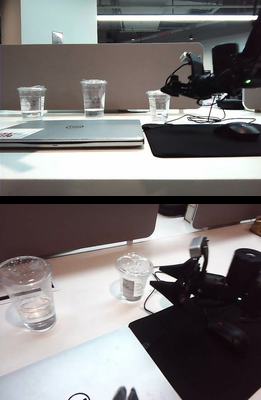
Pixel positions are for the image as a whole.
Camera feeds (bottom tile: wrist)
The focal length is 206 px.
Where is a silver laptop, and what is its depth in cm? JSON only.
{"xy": [52, 385], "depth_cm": 37.3}
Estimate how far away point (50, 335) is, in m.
0.466
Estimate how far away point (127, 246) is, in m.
0.784
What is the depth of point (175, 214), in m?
1.042
